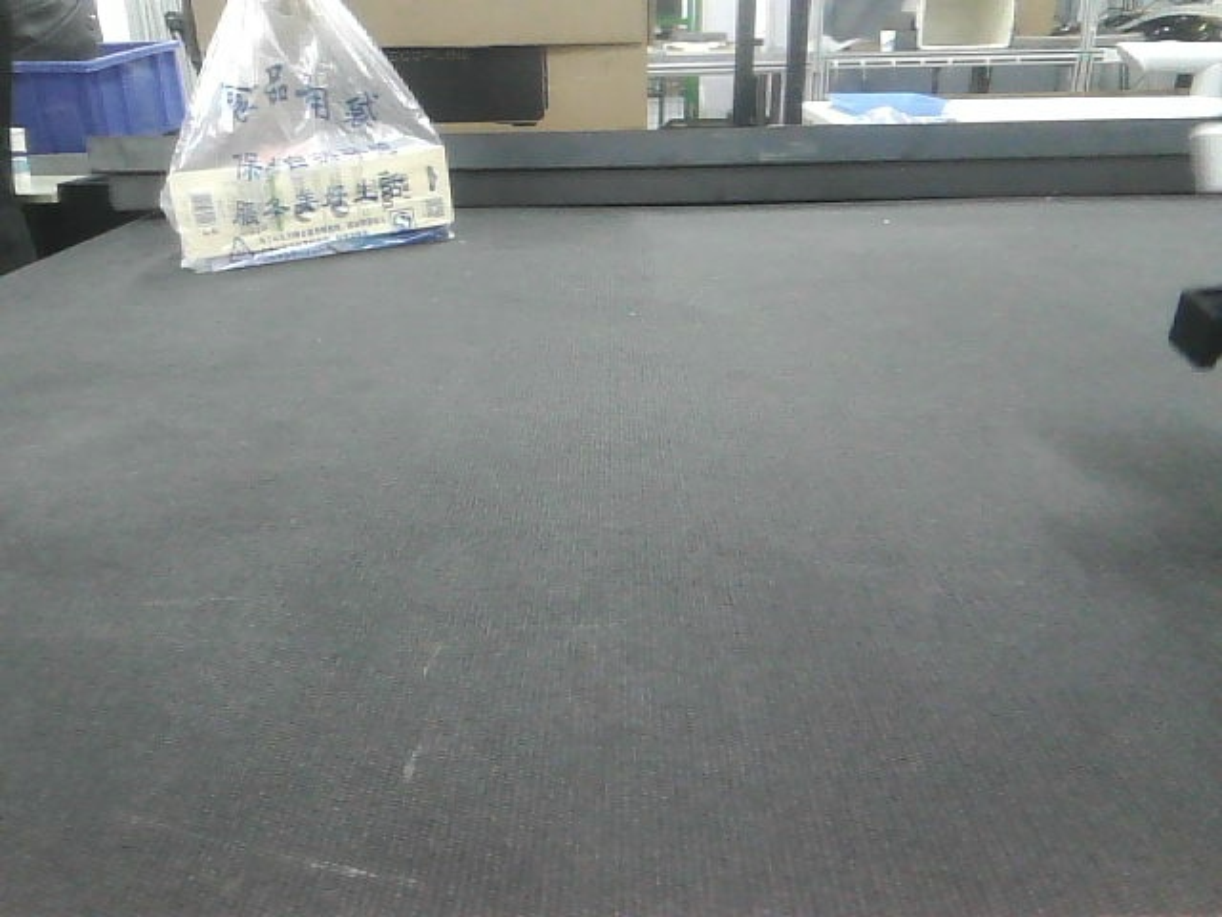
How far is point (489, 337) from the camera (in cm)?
62.5
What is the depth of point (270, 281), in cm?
78.0
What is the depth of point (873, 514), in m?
0.390
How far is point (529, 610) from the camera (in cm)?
33.2
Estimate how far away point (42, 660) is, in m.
0.309
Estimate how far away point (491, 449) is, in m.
0.458
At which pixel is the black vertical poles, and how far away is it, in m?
(743, 48), 2.065 m
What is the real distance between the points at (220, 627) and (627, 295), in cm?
46.1
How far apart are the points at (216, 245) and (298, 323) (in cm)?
20.3
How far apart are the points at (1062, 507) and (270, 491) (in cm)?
34.0
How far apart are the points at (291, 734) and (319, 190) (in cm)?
65.5
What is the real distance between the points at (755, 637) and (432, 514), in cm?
15.3
